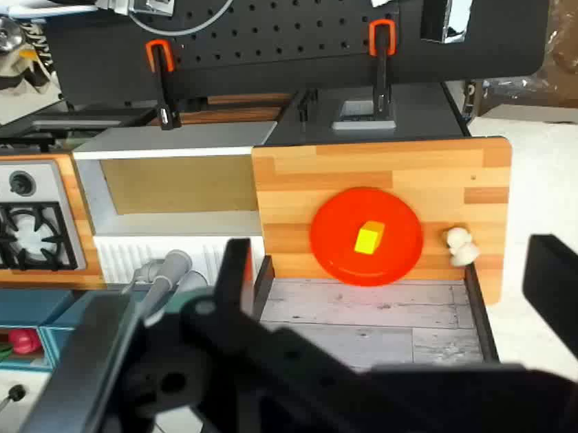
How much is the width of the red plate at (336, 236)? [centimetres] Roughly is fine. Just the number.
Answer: 19
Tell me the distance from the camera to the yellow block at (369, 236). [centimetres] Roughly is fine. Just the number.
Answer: 82
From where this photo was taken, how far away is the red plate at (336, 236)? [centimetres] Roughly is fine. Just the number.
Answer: 85
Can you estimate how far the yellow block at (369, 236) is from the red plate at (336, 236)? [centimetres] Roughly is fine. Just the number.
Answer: 6
